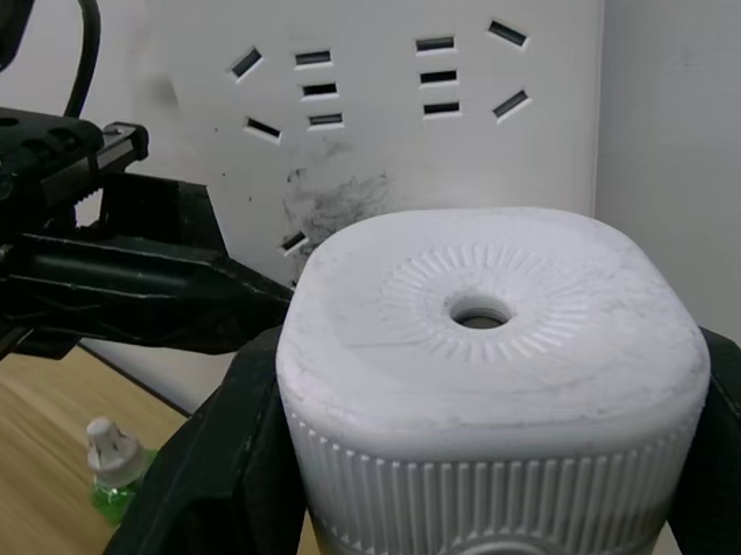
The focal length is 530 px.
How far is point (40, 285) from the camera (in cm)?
11.5
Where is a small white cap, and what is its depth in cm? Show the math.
Pixel: (118, 457)
Edge pixels: (93, 420), (131, 482)
Apparent size = √((131 − 93)² + (482 − 420)²) = 73 px
Physical size ≈ 4.3 cm
Depth = focal length × physical size ÷ apparent size = 530 × 4.3 ÷ 73 = 31.2 cm
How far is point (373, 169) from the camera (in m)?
0.107
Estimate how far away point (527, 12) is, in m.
0.091
